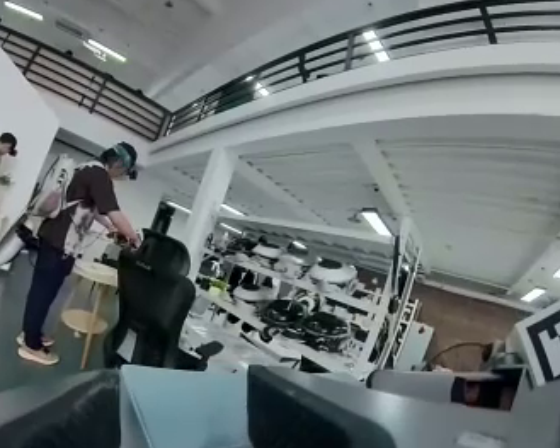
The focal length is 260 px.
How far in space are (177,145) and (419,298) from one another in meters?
6.404

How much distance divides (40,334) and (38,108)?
2581 mm

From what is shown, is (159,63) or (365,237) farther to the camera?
(159,63)

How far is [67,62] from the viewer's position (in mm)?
3101

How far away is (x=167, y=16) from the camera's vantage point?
4.749m

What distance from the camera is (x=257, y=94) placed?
3.510 metres

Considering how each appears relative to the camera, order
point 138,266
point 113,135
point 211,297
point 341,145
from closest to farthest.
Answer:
1. point 138,266
2. point 211,297
3. point 341,145
4. point 113,135

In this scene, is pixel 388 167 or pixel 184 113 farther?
pixel 184 113

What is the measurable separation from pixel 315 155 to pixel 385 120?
1404 millimetres

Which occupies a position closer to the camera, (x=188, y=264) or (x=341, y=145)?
(x=188, y=264)

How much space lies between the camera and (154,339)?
1033 mm

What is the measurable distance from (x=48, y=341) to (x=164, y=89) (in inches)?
266.91

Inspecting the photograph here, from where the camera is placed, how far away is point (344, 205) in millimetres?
4411

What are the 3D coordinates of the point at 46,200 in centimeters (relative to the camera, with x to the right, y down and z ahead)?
(-132.3, -17.1, 107.4)

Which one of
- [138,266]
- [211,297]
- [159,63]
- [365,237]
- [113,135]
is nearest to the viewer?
[138,266]

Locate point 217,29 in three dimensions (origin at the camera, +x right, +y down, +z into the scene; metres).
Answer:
(-1.046, -4.224, 4.781)

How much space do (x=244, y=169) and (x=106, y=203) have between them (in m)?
2.666

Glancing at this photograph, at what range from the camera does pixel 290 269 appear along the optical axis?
1.944 meters

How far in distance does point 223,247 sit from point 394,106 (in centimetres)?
189.4

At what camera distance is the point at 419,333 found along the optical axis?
5677 millimetres

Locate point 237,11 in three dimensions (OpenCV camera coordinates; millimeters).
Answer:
(-528, -4317, 4436)

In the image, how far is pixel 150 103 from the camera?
4498 millimetres

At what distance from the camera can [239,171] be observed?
3.771 m
